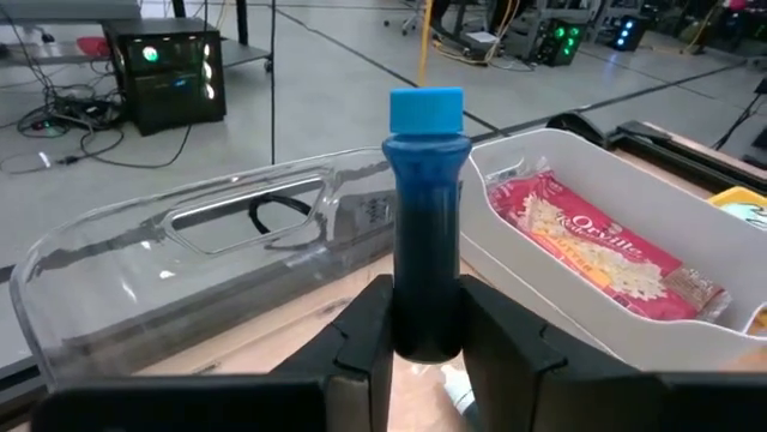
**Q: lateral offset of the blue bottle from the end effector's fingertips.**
Left by 0.2 cm

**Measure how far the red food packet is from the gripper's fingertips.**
Approx. 22.4 cm

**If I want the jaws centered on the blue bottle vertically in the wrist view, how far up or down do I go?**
Up by 2.2 cm

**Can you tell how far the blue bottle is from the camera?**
Approx. 9.1 cm

